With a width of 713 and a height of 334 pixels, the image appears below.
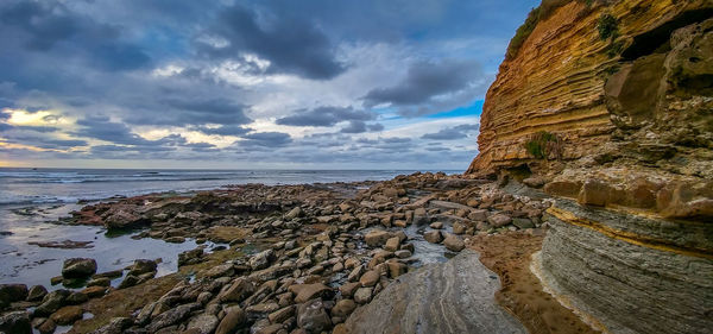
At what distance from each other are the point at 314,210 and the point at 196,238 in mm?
5617

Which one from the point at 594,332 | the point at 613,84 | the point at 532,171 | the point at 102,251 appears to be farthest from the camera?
the point at 532,171

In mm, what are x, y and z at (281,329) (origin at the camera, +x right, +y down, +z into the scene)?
(-1207, 2604, 4445)

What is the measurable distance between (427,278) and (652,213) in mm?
3382

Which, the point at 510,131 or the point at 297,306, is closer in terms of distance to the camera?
the point at 297,306

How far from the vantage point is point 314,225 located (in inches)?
488

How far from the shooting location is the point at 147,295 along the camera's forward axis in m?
6.29

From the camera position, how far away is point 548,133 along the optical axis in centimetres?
1254

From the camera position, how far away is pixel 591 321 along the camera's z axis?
11.2 ft

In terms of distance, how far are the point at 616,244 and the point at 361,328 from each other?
360 cm

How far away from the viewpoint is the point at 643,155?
3.71 meters

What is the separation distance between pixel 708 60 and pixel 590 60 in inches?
374

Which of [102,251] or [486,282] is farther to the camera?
[102,251]

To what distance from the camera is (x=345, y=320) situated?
185 inches

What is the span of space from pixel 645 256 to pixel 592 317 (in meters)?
0.98

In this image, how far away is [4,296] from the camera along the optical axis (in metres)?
5.80

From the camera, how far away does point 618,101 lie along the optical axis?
4.29 m

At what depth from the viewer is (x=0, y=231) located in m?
12.3

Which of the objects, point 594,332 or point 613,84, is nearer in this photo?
point 594,332

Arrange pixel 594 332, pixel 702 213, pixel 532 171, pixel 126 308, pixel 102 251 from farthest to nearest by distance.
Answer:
pixel 532 171, pixel 102 251, pixel 126 308, pixel 594 332, pixel 702 213

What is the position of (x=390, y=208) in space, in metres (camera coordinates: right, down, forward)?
(1.72, 2.11, 14.09)

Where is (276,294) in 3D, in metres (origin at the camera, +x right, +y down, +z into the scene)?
(-1.66, 2.62, 5.73)

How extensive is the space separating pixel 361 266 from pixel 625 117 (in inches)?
216
